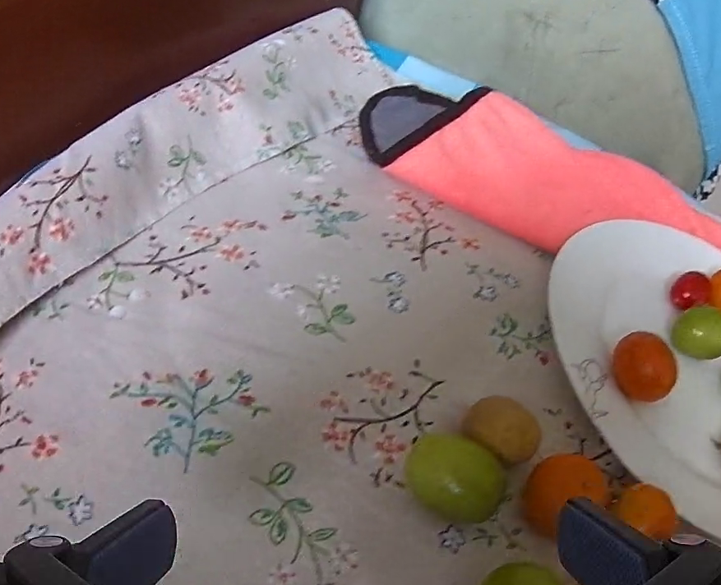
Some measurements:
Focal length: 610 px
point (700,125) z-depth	15.7 in
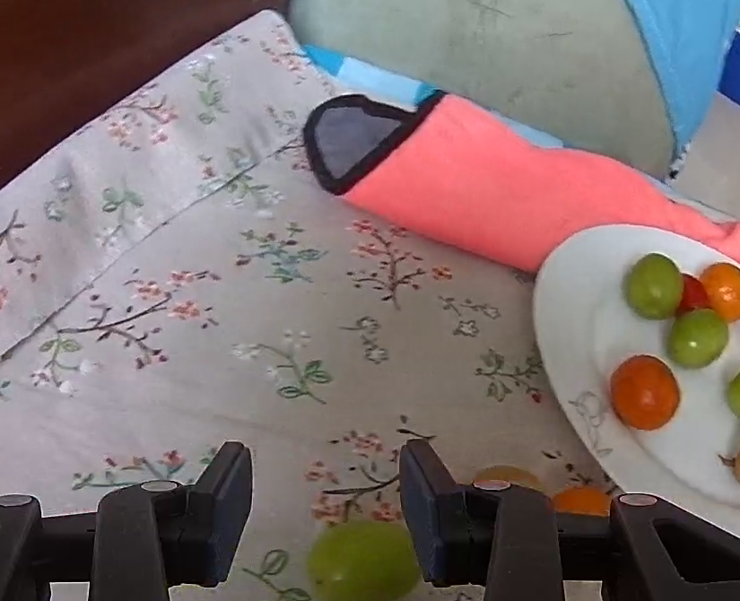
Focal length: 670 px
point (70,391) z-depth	9.0 in
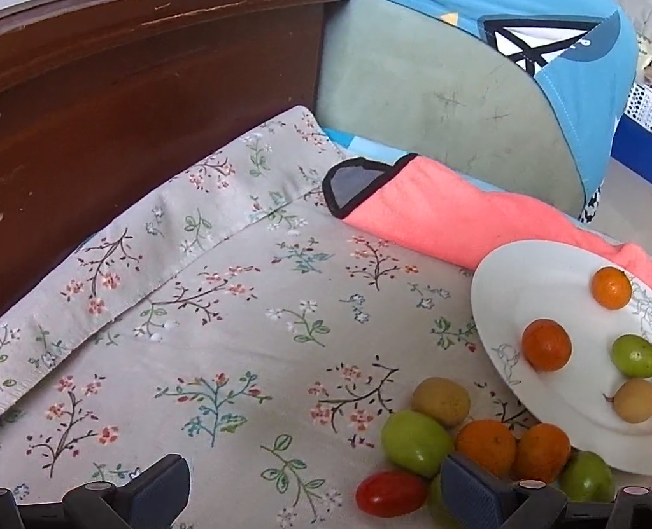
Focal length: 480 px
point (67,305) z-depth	9.4 in
